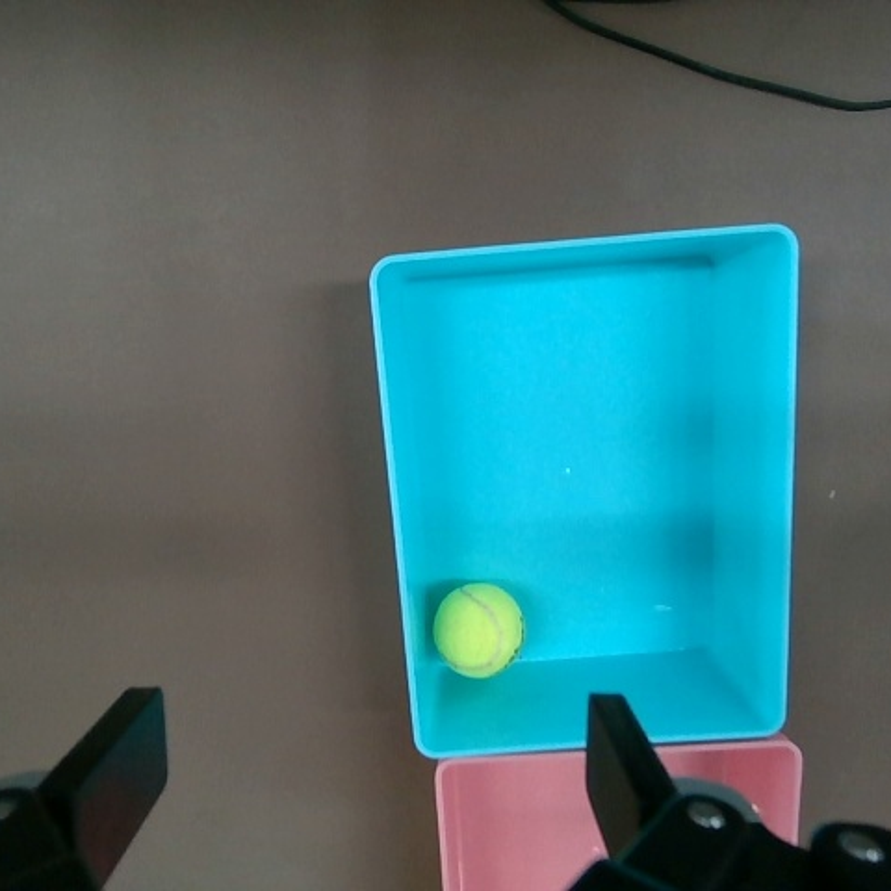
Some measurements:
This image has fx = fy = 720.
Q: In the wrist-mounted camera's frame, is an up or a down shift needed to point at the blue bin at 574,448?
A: up
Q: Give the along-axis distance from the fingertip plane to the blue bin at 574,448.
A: 36.3 cm
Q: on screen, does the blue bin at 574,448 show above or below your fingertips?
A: above
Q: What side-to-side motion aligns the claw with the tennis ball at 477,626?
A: right 4.7 cm
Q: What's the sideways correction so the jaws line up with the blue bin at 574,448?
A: right 12.0 cm
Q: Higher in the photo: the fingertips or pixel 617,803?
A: the fingertips
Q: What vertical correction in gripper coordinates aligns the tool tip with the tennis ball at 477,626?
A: down 10.0 cm
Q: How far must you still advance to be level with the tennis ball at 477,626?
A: 32.1 cm
